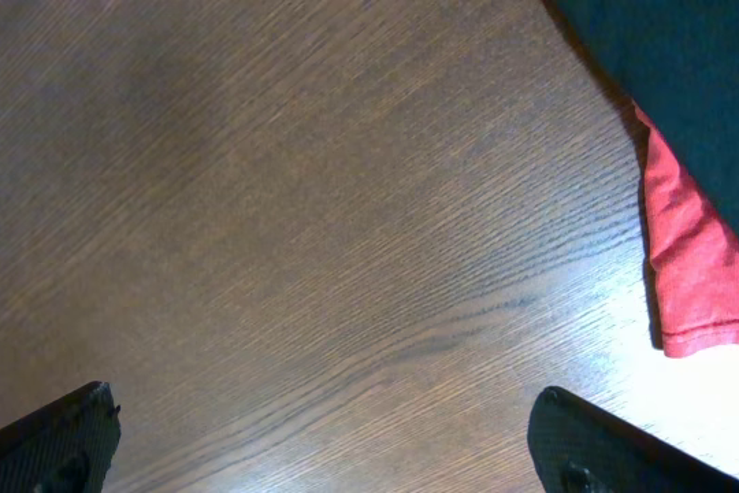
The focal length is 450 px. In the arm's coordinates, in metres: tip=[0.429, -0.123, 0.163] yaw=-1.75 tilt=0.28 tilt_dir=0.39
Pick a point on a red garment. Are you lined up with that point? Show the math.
Red garment: at (708, 278)
Spot straight below the gripper: (369, 250)
Gap right in the picture ~ 0.175 m
Gap up in the picture ~ -0.007 m
Picture right, in the arm's axes = (cos(yaw), sin(yaw)) = (cos(-1.75), sin(-1.75)) = (-0.178, -0.984)
Picture up, in the arm's axes = (-sin(yaw), cos(yaw)) = (0.984, -0.178)
Move = gap right * picture right + gap up * picture up = 0.175 * (-0.178, -0.984) + (-0.007) * (0.984, -0.178) = (-0.038, -0.171) m
Target = tip + move = (0.429, -0.123) + (-0.038, -0.171) = (0.391, -0.294) m
Distance to move = sqrt((-0.038)**2 + (-0.171)**2) = 0.175 m
Lined up (within 0.02 m)? 0.175 >= 0.02, so no
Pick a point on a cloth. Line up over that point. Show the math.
Cloth: at (678, 48)
Spot straight below the gripper: (369, 250)
Gap right in the picture ~ 0.140 m
Gap up in the picture ~ 0.103 m
Picture right, in the arm's axes = (cos(yaw), sin(yaw)) = (cos(-1.75), sin(-1.75)) = (-0.178, -0.984)
Picture up, in the arm's axes = (-sin(yaw), cos(yaw)) = (0.984, -0.178)
Move = gap right * picture right + gap up * picture up = 0.140 * (-0.178, -0.984) + 0.103 * (0.984, -0.178) = (0.076, -0.156) m
Target = tip + move = (0.429, -0.123) + (0.076, -0.156) = (0.505, -0.279) m
Distance to move = sqrt(0.076**2 + (-0.156)**2) = 0.174 m
Already lined up (within 0.02 m)? 0.174 >= 0.02, so no
